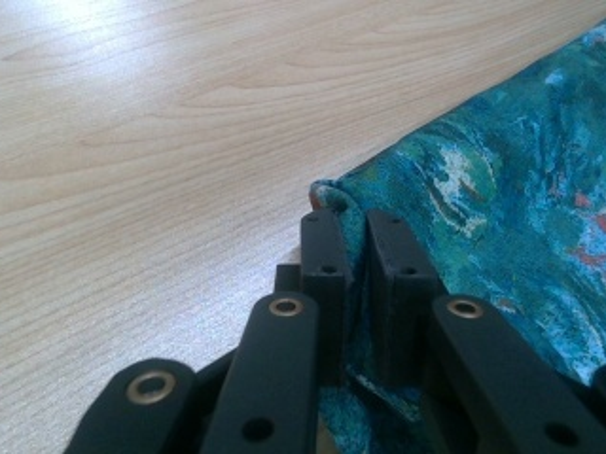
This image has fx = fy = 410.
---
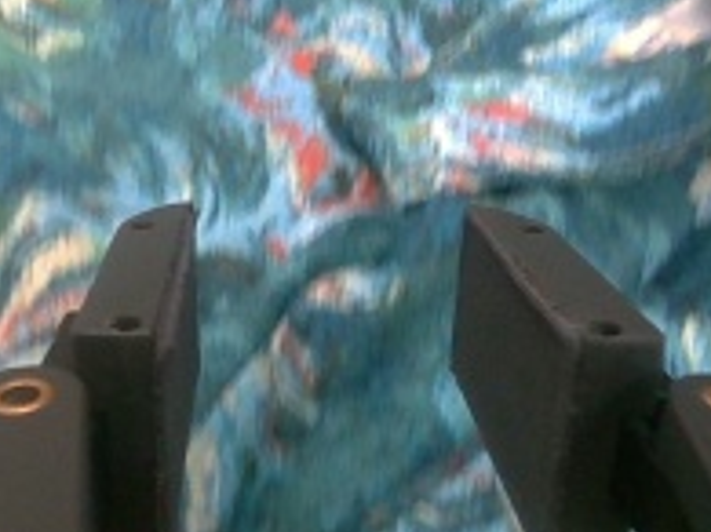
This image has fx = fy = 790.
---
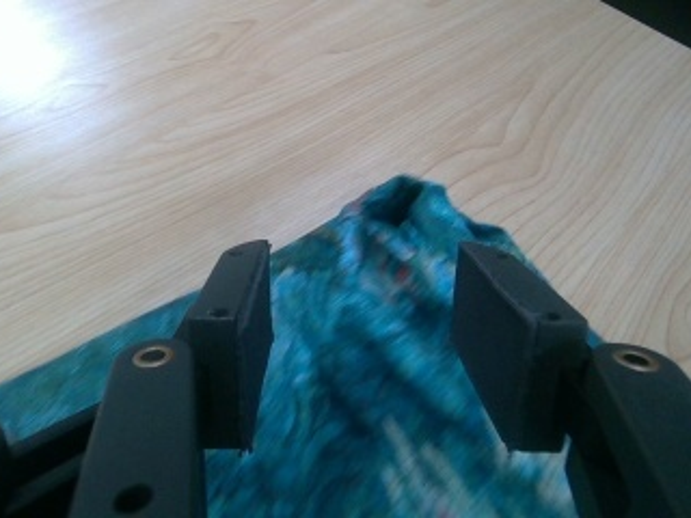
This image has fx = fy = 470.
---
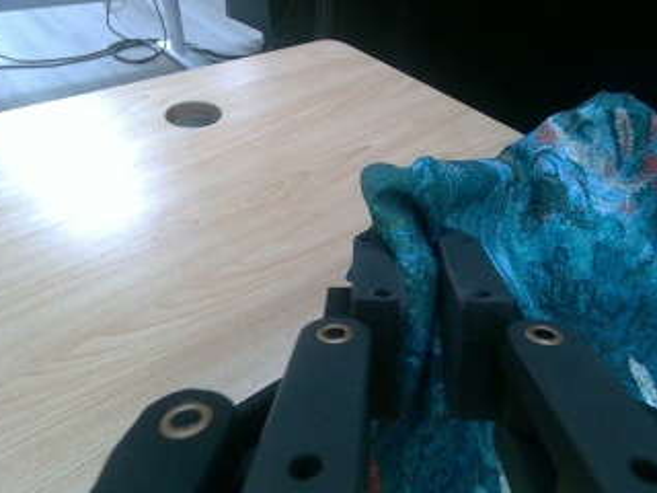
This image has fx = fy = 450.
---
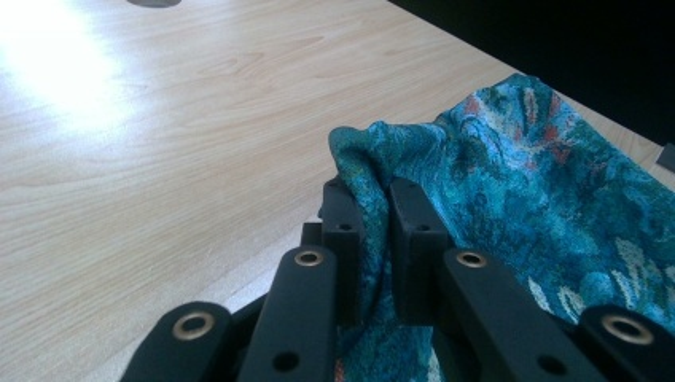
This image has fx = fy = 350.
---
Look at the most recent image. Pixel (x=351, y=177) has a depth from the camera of four inches.
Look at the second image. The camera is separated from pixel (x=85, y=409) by three inches.
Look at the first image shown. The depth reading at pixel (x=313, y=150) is six inches.
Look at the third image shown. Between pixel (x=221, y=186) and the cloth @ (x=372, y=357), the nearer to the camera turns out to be the cloth @ (x=372, y=357).
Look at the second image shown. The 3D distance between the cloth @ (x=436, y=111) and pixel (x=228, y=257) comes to two inches.
